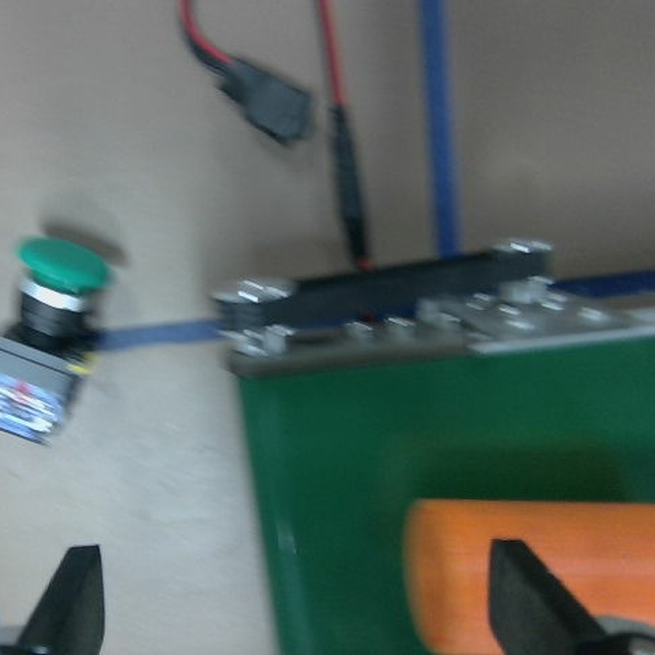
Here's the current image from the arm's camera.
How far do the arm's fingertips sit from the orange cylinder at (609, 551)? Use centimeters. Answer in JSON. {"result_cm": 10.0}
